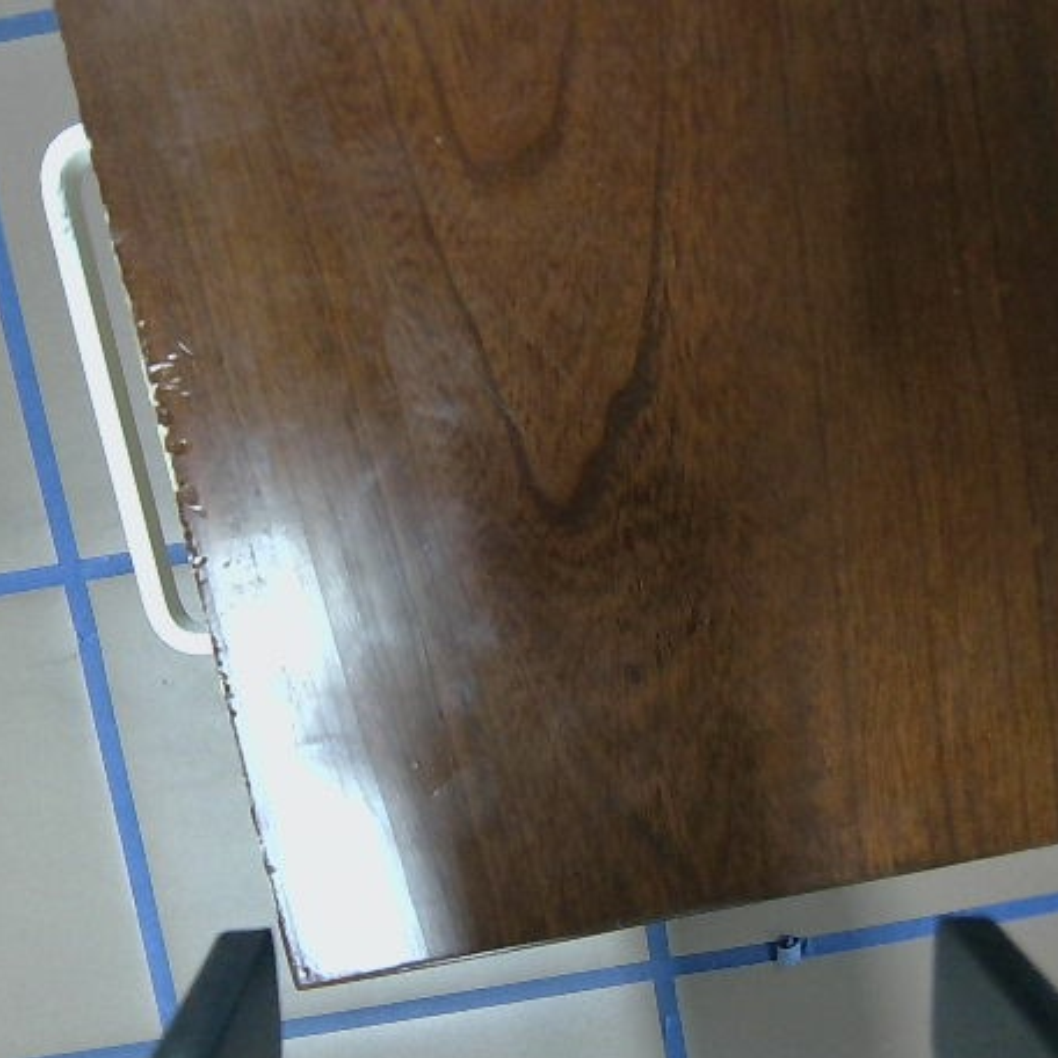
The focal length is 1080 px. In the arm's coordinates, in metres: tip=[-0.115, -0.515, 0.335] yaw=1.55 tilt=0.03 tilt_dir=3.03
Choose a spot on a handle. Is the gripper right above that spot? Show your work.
Handle: pixel (112, 395)
Going straight down, the gripper lands at: (562, 733)
Gap right in the image ≈ -0.138 m
Gap up in the image ≈ 0.098 m
Image right, in the arm's axes = (cos(yaw), sin(yaw)) = (cos(1.55), sin(1.55)) = (0.021, 1.000)
Image up, in the arm's axes = (-sin(yaw), cos(yaw)) = (-1.000, 0.021)
Move = gap right × image right + gap up × image up = -0.138 × (0.021, 1.000) + 0.098 × (-1.000, 0.021) = (-0.101, -0.136) m
Goal = tip + move = (-0.115, -0.515) + (-0.101, -0.136) = (-0.216, -0.651) m
Length of the move = √((-0.101)² + (-0.136)²) = 0.169 m
Lined up (within 0.02 m)? 0.169 ≥ 0.02, so no
